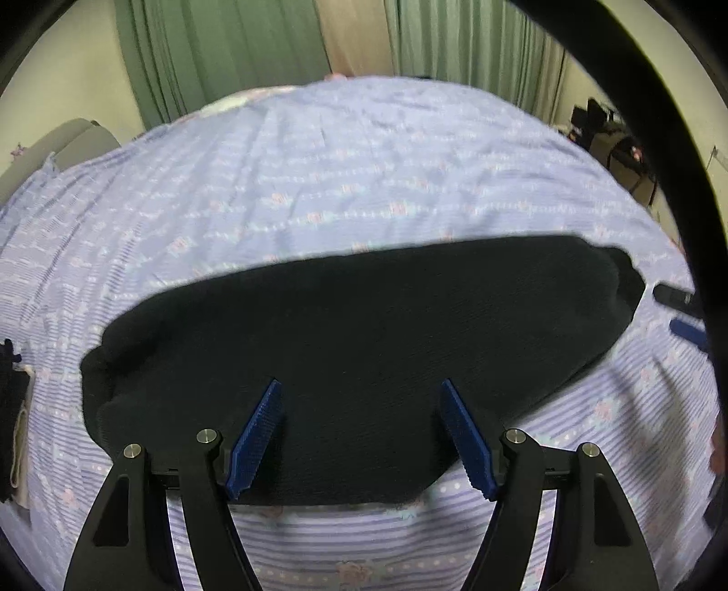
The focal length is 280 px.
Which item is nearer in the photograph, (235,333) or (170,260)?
(235,333)

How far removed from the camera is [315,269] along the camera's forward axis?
0.192 m

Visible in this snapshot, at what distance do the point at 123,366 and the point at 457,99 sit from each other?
3.104ft

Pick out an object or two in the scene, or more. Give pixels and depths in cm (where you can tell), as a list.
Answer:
- black pants [364,328]: 16.6 cm
- grey seat [68,141]
- lilac striped bedspread [318,181]: 31.5 cm

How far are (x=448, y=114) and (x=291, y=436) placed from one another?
0.671m

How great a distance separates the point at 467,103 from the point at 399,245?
0.704 m

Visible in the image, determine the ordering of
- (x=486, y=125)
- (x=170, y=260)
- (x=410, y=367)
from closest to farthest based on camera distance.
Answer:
(x=410, y=367) < (x=170, y=260) < (x=486, y=125)

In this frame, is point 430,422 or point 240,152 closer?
point 430,422

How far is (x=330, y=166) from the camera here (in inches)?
13.34

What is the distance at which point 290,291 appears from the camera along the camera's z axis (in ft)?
0.601

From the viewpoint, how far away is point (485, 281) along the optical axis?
18.1 cm

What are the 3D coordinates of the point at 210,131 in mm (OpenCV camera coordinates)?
(-412, -484, 574)

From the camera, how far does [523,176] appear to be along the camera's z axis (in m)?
0.330

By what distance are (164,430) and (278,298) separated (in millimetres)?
118

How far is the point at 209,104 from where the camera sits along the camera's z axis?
136.2cm

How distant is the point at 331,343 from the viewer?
0.161m

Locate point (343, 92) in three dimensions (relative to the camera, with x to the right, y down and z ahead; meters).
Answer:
(-0.051, -0.647, 0.659)

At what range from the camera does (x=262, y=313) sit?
17.5cm
